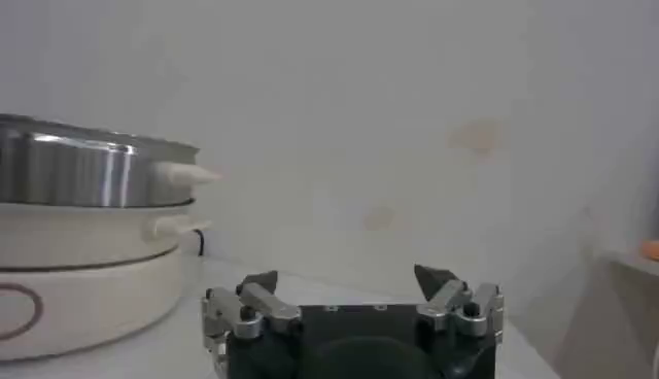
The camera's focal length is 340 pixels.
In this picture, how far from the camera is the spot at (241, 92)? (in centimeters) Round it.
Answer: 68
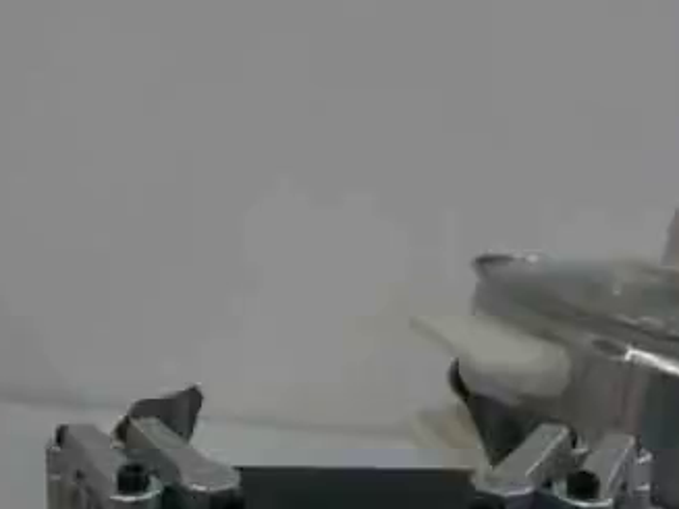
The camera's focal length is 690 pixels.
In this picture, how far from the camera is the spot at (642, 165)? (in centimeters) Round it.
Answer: 70
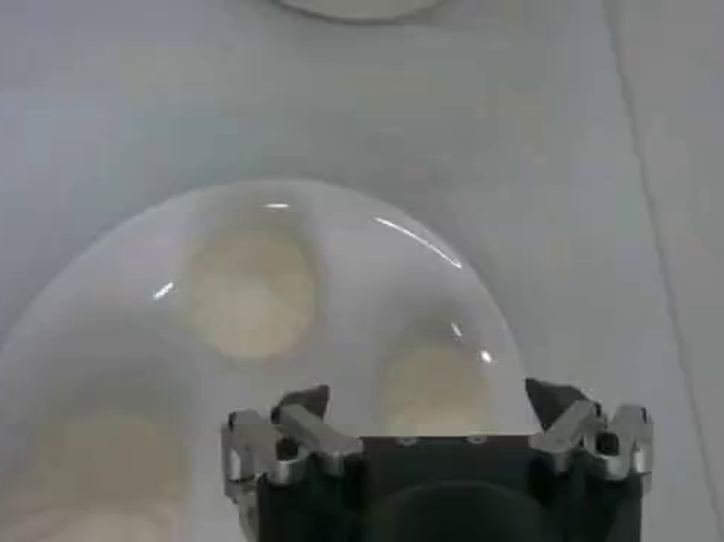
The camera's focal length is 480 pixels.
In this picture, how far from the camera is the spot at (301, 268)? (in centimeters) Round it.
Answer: 31
